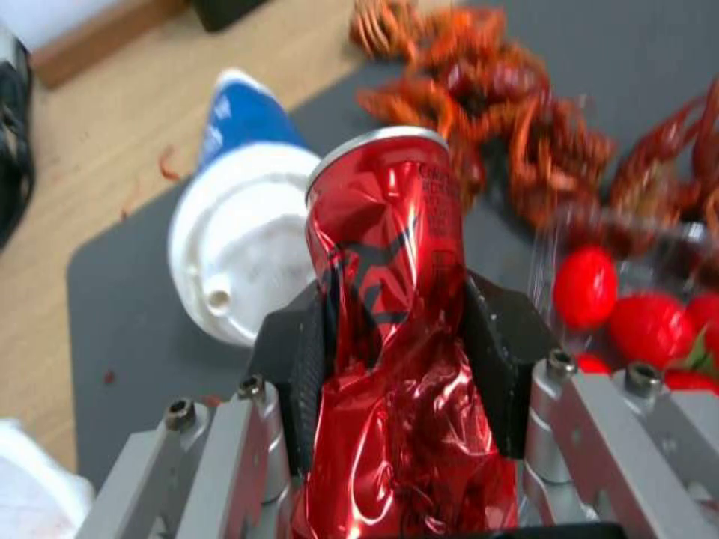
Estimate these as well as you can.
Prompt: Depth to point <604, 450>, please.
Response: 6.2 cm.

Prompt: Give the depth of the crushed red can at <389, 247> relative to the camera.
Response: 10.8 cm.

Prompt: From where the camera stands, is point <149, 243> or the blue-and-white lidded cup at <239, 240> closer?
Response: The blue-and-white lidded cup at <239, 240>.

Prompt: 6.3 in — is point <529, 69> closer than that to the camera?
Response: No.

